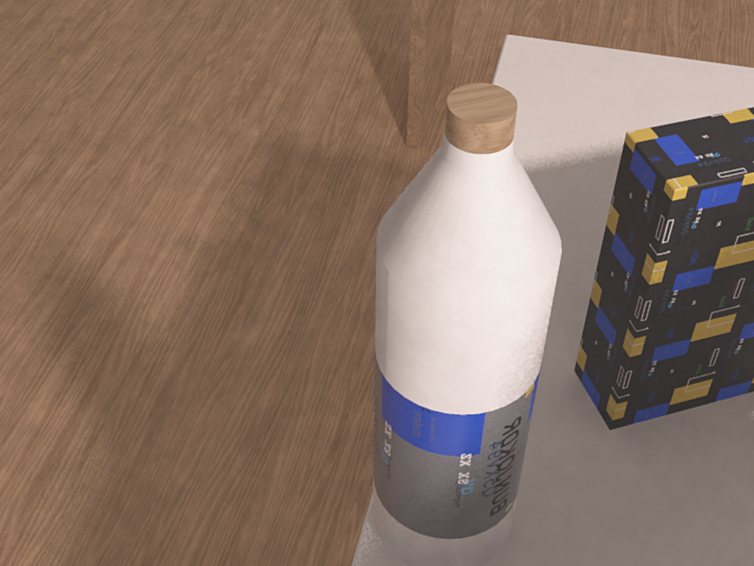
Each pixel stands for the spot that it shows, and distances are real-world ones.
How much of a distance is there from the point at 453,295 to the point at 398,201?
5.6cm

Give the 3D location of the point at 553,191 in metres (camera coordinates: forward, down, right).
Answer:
(0.889, -0.077, 0.150)

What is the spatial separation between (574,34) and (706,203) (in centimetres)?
235.0

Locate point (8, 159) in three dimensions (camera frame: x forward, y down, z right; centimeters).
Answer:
(240.5, -28.3, -84.8)

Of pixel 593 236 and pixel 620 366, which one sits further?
pixel 593 236

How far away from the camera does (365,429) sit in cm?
186.7

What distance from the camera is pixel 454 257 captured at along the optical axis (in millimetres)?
462

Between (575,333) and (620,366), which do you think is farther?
(575,333)

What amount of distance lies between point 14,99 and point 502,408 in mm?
2317

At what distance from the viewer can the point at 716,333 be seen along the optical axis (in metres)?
0.669

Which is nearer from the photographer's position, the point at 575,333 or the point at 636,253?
the point at 636,253

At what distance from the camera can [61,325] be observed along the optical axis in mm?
2038

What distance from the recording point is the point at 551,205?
2.876 feet

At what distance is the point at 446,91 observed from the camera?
262.0 cm

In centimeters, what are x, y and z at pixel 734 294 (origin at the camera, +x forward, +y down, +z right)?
(64.6, 0.7, 22.1)

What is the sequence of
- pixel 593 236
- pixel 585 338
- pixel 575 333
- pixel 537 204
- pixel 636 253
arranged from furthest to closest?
pixel 593 236 > pixel 575 333 > pixel 585 338 > pixel 636 253 > pixel 537 204

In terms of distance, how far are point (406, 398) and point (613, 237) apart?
193 millimetres

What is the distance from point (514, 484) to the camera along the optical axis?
23.53 inches

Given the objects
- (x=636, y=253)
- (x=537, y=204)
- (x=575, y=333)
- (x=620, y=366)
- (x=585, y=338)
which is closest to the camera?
(x=537, y=204)

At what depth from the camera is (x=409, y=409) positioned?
53.4 centimetres

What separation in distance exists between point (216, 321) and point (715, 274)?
1.519 metres

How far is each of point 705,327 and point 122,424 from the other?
4.582ft

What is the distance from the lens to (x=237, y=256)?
2184mm
